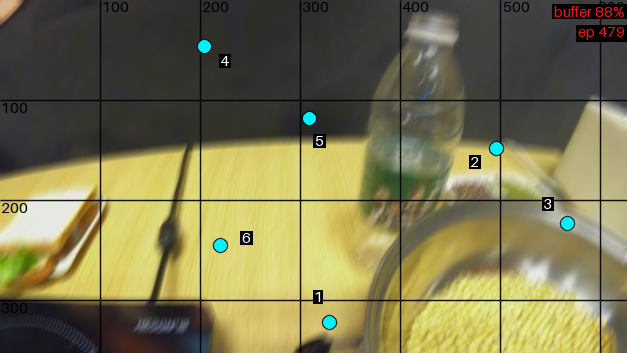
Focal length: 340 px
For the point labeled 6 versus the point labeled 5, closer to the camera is the point labeled 6.
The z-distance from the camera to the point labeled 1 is 22 cm.
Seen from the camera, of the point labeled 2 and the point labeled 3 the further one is the point labeled 2.
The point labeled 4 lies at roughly 41 cm from the camera.
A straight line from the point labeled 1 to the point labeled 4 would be 41 cm long.
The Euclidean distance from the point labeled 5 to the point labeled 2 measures 31 cm.
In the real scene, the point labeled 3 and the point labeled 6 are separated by 31 cm, point to point.
